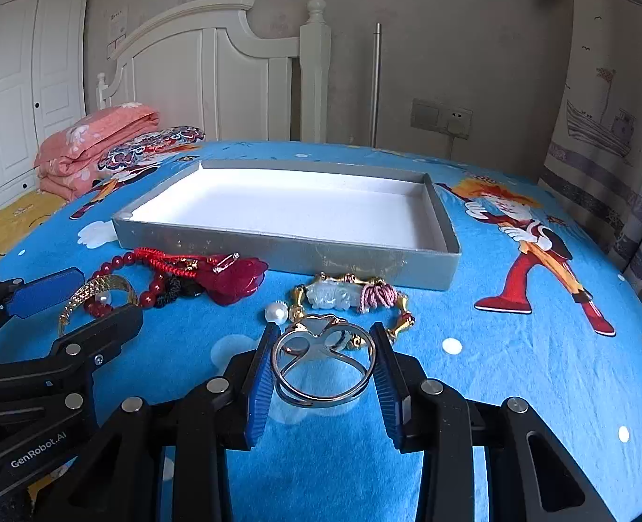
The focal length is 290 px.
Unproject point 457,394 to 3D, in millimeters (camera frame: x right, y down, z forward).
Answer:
(40, 39, 72)

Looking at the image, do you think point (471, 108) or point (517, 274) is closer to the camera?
point (517, 274)

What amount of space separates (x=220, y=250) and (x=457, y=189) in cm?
33.0

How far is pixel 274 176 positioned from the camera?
342mm

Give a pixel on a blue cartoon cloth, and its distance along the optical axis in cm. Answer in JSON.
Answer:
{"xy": [534, 350], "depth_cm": 14.6}

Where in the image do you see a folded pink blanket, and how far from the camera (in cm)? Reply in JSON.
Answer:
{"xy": [97, 137], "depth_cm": 81.8}

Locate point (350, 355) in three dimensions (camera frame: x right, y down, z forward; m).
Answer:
(0.016, 0.052, 0.154)

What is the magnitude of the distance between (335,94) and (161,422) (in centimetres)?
94.1

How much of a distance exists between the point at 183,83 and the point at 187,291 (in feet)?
3.902

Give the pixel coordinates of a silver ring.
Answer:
(322,365)

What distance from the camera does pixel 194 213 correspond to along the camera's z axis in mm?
282

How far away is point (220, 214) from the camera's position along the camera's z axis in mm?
281

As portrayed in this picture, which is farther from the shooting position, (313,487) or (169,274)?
(169,274)

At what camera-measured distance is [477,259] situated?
23.2cm

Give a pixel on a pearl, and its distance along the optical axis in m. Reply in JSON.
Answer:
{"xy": [277, 314], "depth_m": 0.166}

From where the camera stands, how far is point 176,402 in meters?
0.075

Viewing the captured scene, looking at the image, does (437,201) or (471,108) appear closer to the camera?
(437,201)

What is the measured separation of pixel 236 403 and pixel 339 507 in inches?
2.64

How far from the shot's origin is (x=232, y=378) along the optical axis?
86mm

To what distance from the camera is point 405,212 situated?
0.291 meters

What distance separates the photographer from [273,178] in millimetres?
342
